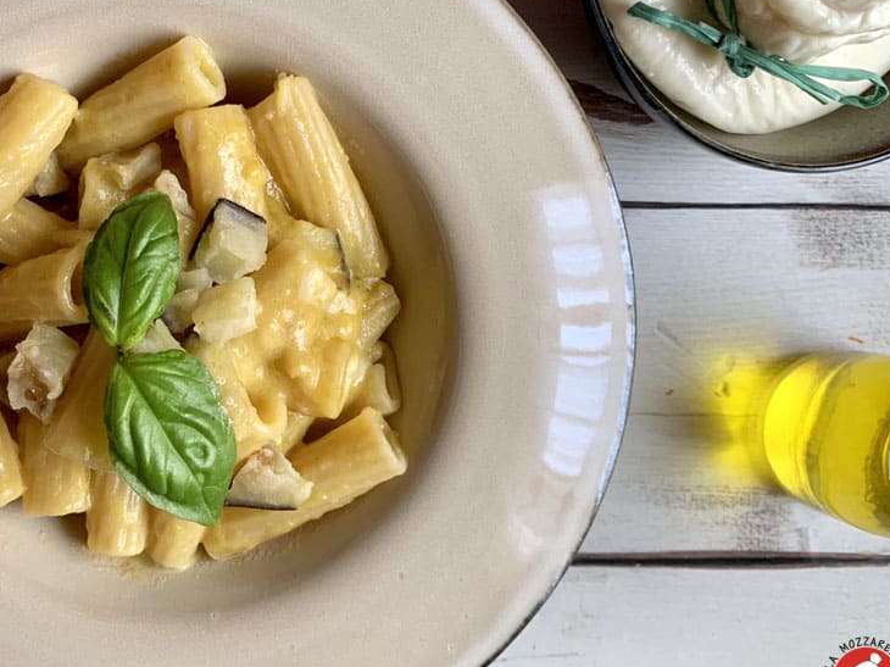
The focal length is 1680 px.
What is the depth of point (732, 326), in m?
0.489
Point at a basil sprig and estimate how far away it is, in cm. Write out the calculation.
Position in the image: (162, 382)
Edges: (118, 209), (192, 521)
Span in pixels = sqrt((192 - 118)^2 + (521 - 209)^2) = 321 px
Actual span ≈ 7.4 cm
Distance = focal length * actual span / span in pixels = 1680 * 7.4 / 321 = 38.7 cm
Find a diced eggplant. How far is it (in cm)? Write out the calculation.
Position in the image: (40, 370)
Edges: (26, 410), (55, 328)
Span in pixels = sqrt((55 - 26)^2 + (410 - 328)^2) = 87 px
Actual span ≈ 2.1 cm
Distance = focal length * actual span / span in pixels = 1680 * 2.1 / 87 = 40.6 cm
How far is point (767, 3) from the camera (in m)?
0.423
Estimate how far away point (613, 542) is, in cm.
48.8
